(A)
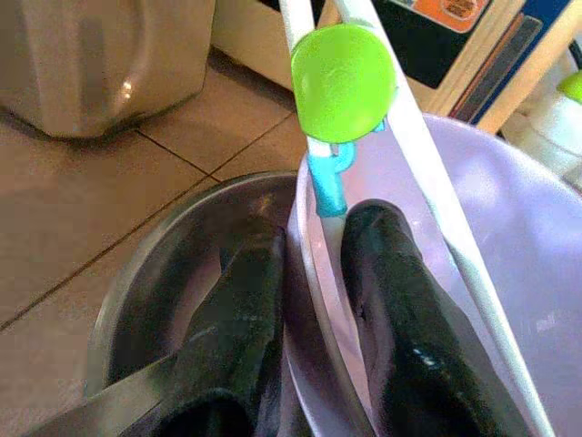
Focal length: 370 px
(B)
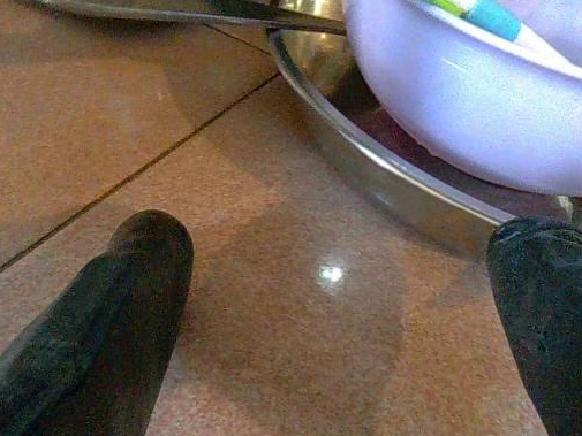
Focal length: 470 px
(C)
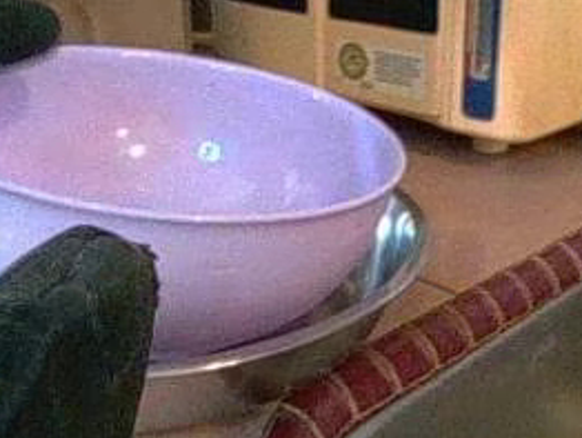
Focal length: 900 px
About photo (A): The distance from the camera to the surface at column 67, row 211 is 16.4 cm.
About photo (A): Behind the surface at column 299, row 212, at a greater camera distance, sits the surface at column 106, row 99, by 8.1 cm.
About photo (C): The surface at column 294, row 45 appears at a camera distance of 48.4 cm.
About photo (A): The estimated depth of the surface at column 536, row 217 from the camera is 16.2 cm.
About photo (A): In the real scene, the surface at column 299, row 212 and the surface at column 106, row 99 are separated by 13.2 cm, point to point.
